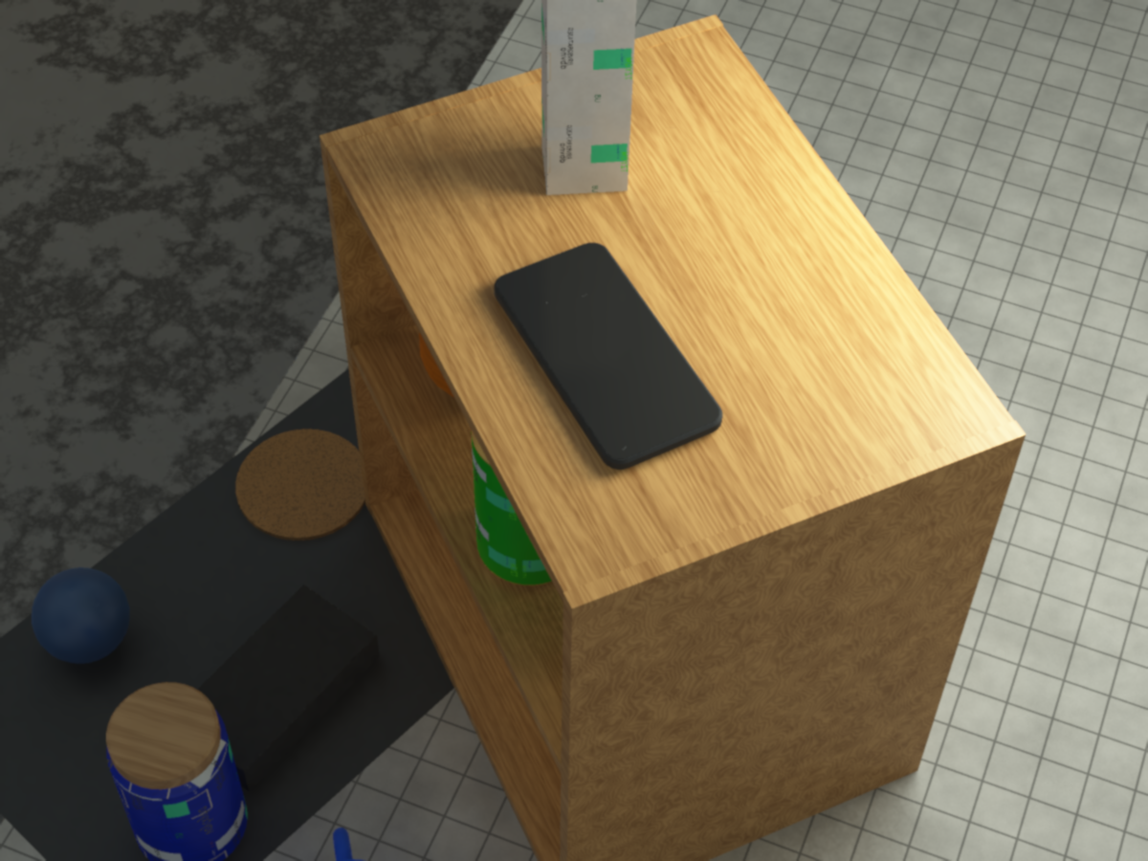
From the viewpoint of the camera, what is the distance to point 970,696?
4.583 feet

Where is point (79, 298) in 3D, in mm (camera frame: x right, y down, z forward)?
(-689, -183, 2777)

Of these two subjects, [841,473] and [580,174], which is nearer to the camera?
[841,473]

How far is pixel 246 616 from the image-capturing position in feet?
4.689

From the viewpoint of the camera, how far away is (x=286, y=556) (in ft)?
4.792

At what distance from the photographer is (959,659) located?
141.5cm

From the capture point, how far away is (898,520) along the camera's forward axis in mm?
1067

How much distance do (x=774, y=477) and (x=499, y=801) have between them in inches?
16.20

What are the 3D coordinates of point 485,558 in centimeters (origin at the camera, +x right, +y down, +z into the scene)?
(-5.4, 7.8, 121.1)

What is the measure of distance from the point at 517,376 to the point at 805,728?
0.312m

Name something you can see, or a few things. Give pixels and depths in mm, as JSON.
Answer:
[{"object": "jar", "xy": [176, 774], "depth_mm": 1208}, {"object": "coaster", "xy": [301, 484], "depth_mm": 1495}]

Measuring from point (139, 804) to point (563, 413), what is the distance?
395 millimetres

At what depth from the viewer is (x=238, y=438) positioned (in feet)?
8.641

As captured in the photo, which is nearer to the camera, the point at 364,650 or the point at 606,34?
the point at 606,34

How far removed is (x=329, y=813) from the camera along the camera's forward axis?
4.388 ft

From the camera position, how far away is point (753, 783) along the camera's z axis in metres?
1.253

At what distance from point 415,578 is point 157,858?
0.896 ft

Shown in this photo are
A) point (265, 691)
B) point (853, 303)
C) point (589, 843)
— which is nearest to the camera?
point (853, 303)
